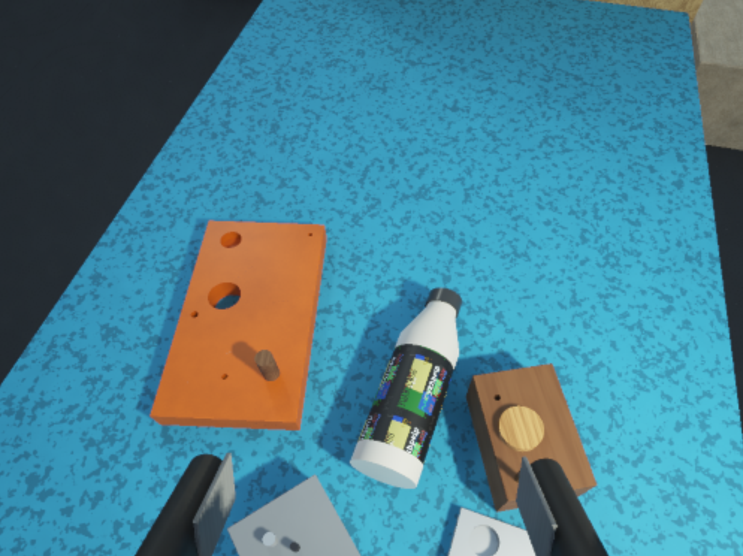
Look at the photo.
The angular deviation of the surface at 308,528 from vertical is 90 degrees.
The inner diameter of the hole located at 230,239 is 0.8 inches.
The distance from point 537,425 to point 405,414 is 3.7 inches.
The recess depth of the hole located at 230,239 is 0.4 inches.
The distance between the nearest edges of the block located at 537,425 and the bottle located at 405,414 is 0.6 inches.
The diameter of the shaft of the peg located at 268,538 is 0.3 inches.
